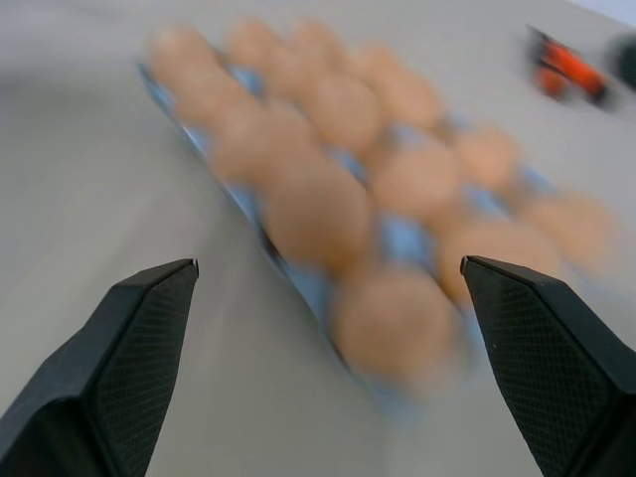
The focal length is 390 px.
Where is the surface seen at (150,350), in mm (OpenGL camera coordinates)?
(-30, -21, -72)

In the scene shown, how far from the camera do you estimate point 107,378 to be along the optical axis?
58mm

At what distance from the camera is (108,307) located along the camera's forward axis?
0.226 ft

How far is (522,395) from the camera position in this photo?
7.5cm

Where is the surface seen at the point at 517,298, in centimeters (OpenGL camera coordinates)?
(4.1, -1.2, -7.7)

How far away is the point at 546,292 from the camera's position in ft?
0.23

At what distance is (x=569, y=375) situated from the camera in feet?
0.20

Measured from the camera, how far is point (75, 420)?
5.5cm

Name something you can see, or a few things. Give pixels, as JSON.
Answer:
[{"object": "carton", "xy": [307, 284]}]

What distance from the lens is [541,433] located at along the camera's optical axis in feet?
0.23

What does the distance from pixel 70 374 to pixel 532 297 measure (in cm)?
7.8

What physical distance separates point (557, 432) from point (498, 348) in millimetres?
22

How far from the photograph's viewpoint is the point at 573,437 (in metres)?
0.06
